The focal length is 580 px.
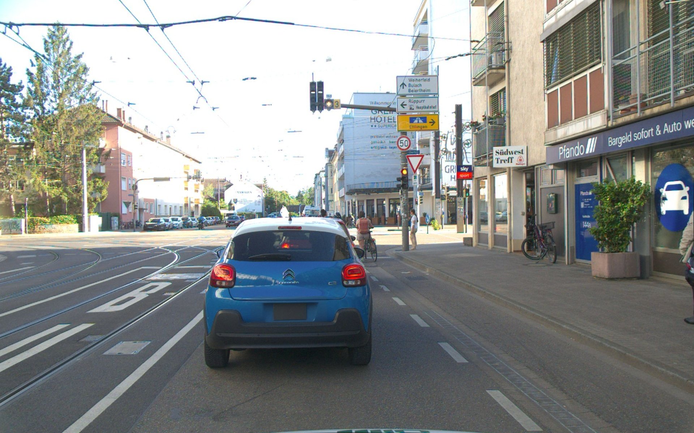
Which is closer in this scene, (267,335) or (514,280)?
(267,335)

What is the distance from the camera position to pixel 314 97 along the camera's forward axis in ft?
75.4

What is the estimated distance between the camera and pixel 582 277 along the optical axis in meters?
11.9

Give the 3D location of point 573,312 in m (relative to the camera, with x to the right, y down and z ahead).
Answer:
(3.10, 1.34, 8.22)

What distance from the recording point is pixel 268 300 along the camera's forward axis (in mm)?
5474

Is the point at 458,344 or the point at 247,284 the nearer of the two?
the point at 247,284

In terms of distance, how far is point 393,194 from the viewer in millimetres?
70065

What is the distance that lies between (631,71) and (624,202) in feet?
7.84

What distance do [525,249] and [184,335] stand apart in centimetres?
1151

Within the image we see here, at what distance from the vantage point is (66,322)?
8.57 metres

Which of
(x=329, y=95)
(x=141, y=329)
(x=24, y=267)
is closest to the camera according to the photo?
(x=141, y=329)

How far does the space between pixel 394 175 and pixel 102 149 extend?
113ft

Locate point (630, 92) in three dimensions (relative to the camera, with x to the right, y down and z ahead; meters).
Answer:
(5.25, -2.17, 11.02)

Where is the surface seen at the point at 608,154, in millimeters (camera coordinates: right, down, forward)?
(5799, -1254, 13245)

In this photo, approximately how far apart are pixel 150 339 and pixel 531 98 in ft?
44.5

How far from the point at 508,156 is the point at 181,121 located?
128 feet

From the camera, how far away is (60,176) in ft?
201

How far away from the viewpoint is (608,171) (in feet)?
43.0

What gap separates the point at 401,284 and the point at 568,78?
6.05 metres

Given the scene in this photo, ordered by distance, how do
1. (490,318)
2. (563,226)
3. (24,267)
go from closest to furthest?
(490,318) < (563,226) < (24,267)

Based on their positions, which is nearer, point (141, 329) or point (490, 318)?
point (141, 329)

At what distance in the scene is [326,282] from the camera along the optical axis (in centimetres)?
561

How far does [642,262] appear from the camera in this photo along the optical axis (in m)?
11.4
